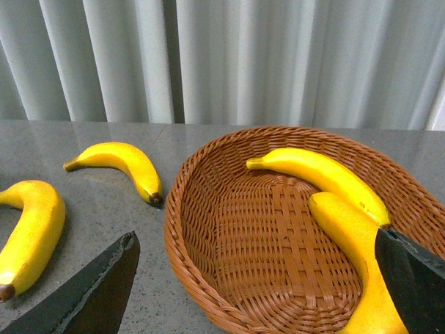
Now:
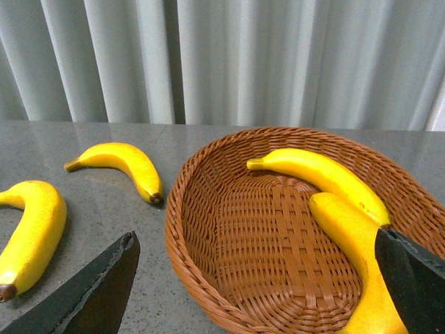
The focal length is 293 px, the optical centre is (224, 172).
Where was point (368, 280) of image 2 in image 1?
[368, 280]
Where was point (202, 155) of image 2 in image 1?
[202, 154]
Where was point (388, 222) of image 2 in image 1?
[388, 221]
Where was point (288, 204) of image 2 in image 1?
[288, 204]
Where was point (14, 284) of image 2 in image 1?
[12, 284]
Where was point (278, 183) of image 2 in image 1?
[277, 183]
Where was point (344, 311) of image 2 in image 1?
[344, 311]
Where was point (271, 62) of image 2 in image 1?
[271, 61]
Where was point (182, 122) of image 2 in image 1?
[182, 122]
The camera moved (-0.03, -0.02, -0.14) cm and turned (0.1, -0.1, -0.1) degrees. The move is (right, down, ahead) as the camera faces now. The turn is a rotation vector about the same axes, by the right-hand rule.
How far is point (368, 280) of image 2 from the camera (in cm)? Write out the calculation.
Match in image 1: (368, 280)
Lens distortion: small
Without the rotation = (368, 280) rotated by (-0.1, 0.1, 0.1) degrees = (369, 281)
Shift in x = 369 − 368 = 1 px, too small to triangulate
Depth by eye ≈ 21.7 cm
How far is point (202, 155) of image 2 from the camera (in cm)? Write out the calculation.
Match in image 1: (202, 154)
Lens distortion: small
Without the rotation = (202, 154) rotated by (-0.1, 0.1, 0.1) degrees = (203, 154)
Shift in x = 203 − 202 = 1 px, too small to triangulate
Depth by eye ≈ 36.0 cm
